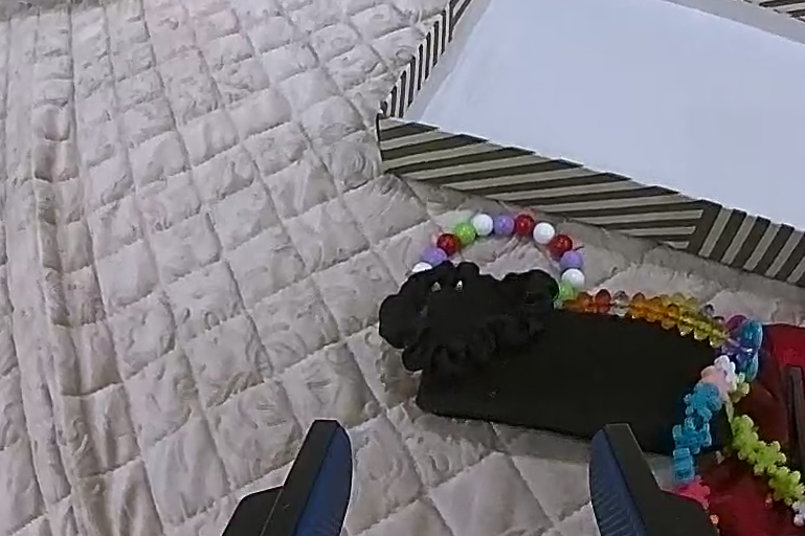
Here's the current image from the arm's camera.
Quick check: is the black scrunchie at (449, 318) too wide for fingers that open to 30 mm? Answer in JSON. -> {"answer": true}
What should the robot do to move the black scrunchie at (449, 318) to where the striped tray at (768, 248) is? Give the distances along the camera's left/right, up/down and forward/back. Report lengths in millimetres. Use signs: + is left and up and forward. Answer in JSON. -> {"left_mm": -136, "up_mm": 28, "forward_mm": 31}
